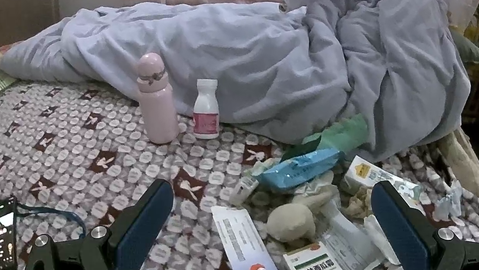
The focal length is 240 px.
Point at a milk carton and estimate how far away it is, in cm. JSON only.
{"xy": [376, 175], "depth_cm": 31.4}
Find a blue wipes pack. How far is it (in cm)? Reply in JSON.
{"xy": [299, 171], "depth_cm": 29.7}
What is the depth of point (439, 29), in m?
0.347
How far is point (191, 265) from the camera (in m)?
0.225
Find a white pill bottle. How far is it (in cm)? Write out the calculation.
Location: (206, 109)
Edges: (204, 79), (207, 139)
Apparent size = √((207 - 204)² + (139 - 79)²) = 60 px
Actual size ≈ 11.0 cm
Depth = focal length · actual size / apparent size = 240 · 11.0 / 60 = 44.0 cm
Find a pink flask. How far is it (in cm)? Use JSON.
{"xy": [155, 97], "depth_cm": 37.3}
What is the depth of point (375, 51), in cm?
38.3
